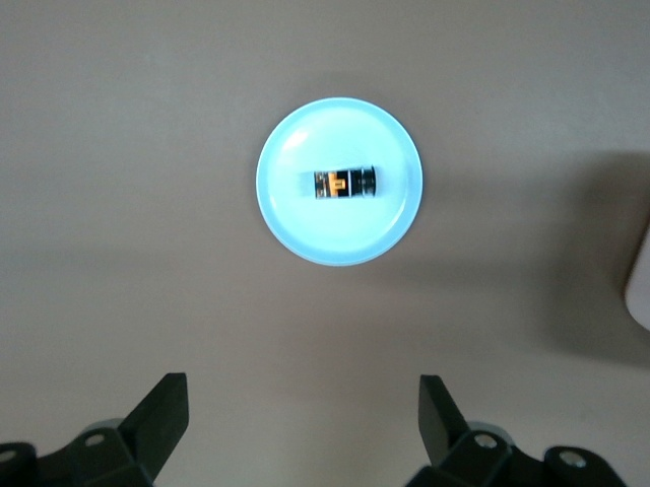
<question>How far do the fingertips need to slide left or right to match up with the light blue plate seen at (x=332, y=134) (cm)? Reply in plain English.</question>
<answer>Relative to the jaws, the side-to-side position of the light blue plate seen at (x=332, y=134) is 1.5 cm to the right.</answer>
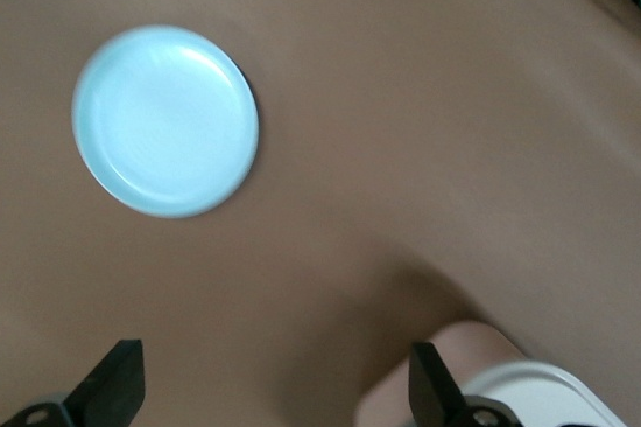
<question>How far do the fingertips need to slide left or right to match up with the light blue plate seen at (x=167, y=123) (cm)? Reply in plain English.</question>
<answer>Relative to the jaws, the side-to-side position of the light blue plate seen at (x=167, y=123) is 13.1 cm to the left.</answer>
